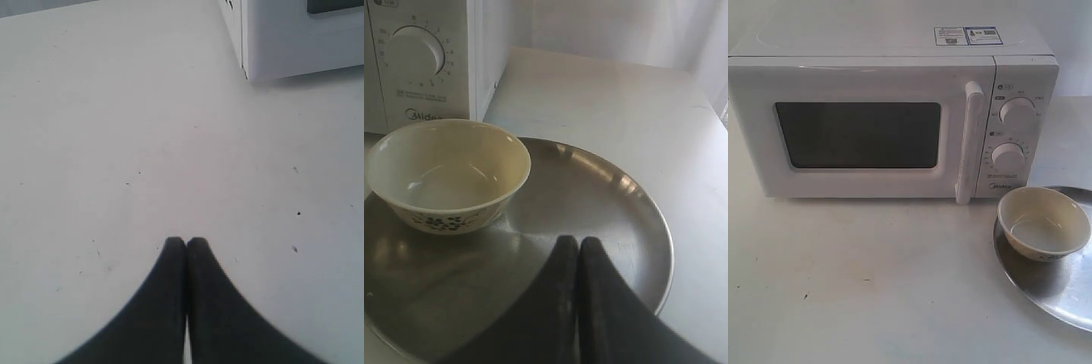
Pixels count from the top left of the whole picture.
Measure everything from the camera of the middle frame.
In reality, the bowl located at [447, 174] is 12.3 centimetres wide.
